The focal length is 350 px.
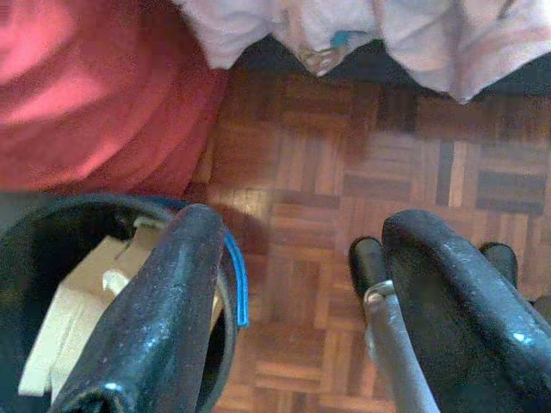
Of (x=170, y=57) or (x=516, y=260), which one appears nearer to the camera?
(x=170, y=57)

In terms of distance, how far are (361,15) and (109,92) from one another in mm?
272

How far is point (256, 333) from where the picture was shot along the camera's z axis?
0.673 m

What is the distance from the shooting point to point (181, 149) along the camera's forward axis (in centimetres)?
54.7

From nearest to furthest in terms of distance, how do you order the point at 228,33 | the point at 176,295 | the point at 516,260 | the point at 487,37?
1. the point at 176,295
2. the point at 487,37
3. the point at 228,33
4. the point at 516,260

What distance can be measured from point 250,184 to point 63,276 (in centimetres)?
34.1

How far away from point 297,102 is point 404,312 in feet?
2.006

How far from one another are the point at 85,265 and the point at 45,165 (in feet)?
0.470

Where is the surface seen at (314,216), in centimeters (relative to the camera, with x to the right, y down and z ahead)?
(7.5, 2.0, 66.1)

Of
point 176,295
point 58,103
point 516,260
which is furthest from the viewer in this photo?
point 516,260

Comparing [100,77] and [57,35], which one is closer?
[57,35]

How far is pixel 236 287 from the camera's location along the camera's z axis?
1.324 feet

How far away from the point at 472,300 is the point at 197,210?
0.068 meters

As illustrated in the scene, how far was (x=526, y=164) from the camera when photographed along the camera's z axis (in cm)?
63.1

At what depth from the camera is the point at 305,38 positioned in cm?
38.3

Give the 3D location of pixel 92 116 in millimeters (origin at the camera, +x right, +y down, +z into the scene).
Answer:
(-188, -92, 357)

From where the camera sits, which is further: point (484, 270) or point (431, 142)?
point (431, 142)

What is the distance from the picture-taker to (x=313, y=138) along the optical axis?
25.97 inches

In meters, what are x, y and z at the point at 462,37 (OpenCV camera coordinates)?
(0.169, -0.151, 0.308)

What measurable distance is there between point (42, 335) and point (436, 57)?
54.6 cm

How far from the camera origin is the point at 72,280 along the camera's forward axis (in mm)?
418

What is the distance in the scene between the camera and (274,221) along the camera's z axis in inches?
26.25

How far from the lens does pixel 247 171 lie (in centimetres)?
67.1
